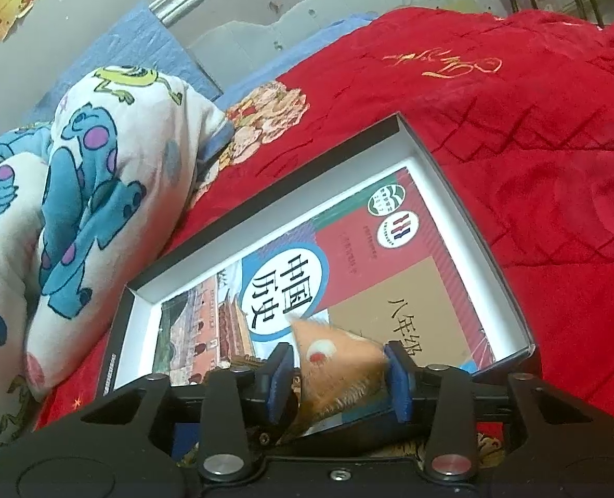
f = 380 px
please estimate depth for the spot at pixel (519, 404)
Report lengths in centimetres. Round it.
Estimated at 7 centimetres.
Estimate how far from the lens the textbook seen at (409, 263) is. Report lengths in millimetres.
228 millimetres.
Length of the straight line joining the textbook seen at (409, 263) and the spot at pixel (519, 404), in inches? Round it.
The distance is about 6 inches.
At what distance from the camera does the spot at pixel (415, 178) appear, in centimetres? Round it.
The spot at pixel (415, 178) sits about 27 centimetres away.
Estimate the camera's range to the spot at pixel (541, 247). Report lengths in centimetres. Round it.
The spot at pixel (541, 247) sits about 18 centimetres away.
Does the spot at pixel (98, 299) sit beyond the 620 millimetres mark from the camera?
No.
